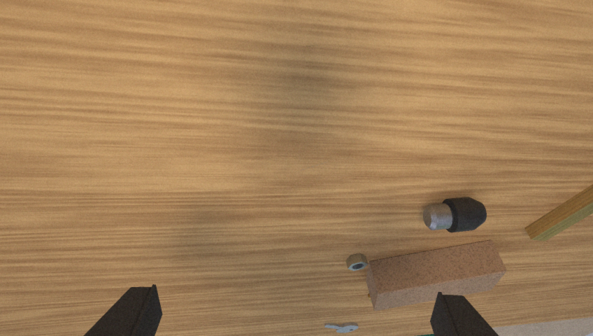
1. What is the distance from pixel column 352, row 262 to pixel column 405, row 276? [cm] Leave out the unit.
4
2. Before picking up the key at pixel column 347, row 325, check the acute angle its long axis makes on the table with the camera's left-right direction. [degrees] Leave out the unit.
43
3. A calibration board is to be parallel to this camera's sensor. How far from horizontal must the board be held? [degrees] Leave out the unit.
53
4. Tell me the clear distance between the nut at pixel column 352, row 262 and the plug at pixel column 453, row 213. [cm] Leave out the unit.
6
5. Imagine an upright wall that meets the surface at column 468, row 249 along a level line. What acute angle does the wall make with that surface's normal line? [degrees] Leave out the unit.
90
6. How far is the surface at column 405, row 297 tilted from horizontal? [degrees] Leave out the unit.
0
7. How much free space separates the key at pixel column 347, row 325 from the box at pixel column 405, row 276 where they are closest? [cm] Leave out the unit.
10
